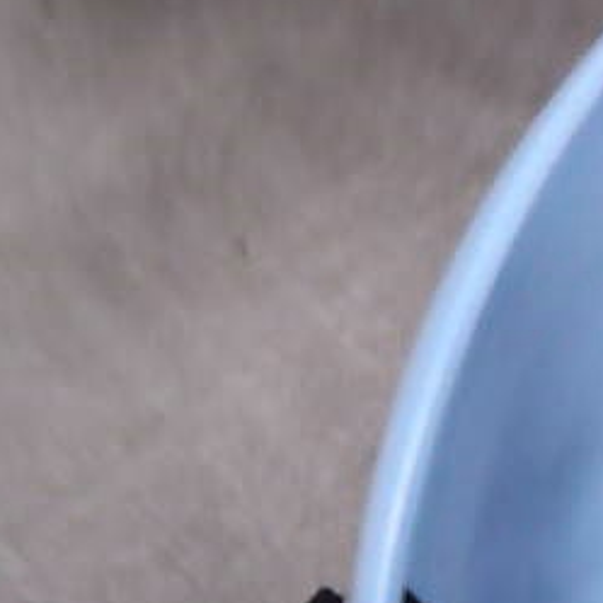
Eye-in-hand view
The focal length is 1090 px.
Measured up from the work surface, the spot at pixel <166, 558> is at 0 mm.
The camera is 298 mm above the work surface.
